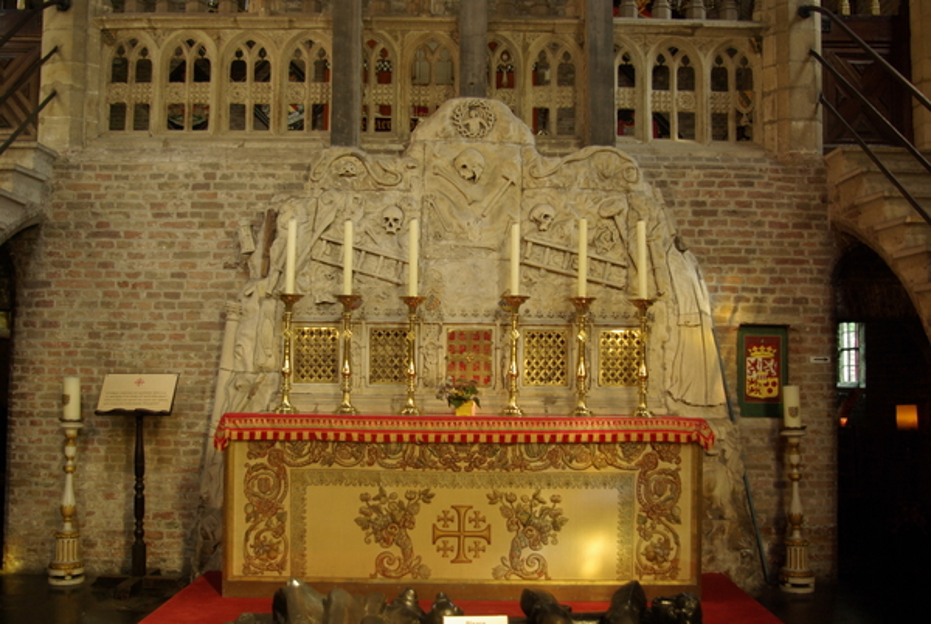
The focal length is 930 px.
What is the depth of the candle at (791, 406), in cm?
603.0
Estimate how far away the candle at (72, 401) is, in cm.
572.3
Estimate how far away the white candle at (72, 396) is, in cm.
572.3
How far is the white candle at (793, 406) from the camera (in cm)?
603.0
